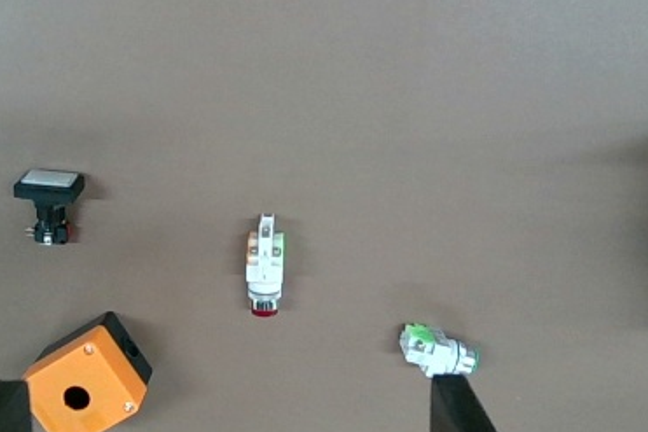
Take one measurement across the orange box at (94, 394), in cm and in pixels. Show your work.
Real size ≈ 8.0 cm
Edge pixels: (63, 339), (112, 426)
Size in the image = √((112 − 63)² + (426 − 339)²) = 100 px
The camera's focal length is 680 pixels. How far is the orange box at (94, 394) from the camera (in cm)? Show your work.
Distance from the camera = focal length × real size / size in the image = 680 × 8.0 / 100 = 54.4 cm
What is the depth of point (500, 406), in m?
0.60
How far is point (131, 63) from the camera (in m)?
0.56
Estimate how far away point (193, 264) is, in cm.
58.8
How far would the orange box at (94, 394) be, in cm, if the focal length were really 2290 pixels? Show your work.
Distance from the camera = focal length × real size / size in the image = 2290 × 8.0 / 100 = 183.2 cm
